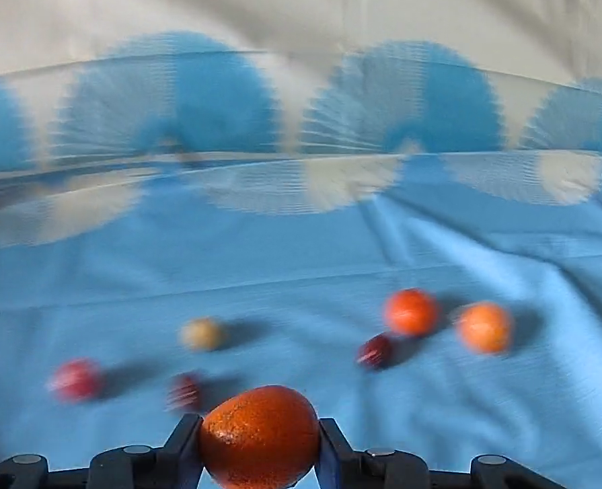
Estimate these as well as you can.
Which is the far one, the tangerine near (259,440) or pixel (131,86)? pixel (131,86)
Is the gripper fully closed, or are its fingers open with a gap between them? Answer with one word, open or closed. Open
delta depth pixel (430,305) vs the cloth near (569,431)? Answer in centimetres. around 8.7 centimeters
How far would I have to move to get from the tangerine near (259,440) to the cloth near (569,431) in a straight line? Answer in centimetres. around 26.3 centimeters
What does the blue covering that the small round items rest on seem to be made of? It seems to be made of fabric.
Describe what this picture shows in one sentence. A black gripper holds an orange fruit above a wrinkled blue cloth scattered with several small red, orange and yellowish round items, with a blue and cream patterned fabric behind.
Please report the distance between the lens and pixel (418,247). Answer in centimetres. around 46.2 centimeters
